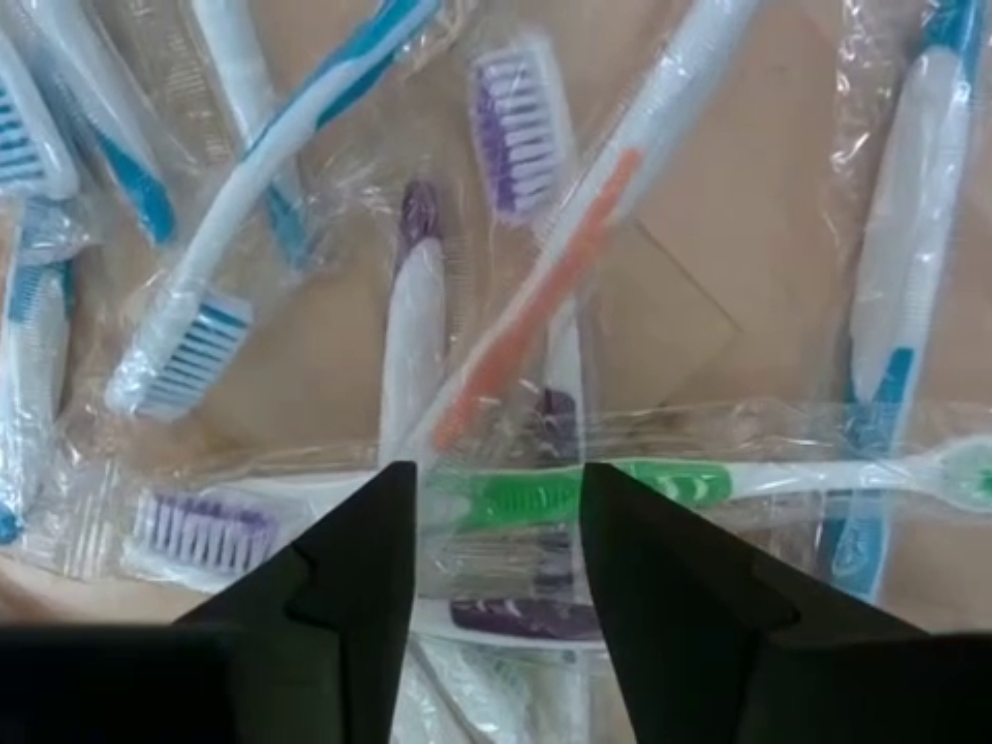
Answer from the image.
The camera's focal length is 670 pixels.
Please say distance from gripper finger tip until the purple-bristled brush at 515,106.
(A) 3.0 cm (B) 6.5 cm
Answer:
(B)
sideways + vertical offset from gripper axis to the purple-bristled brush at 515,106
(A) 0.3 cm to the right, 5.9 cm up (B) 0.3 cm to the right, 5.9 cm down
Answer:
(A)
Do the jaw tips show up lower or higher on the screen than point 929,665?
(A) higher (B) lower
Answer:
(A)
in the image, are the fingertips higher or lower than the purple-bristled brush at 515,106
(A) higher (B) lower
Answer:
(B)
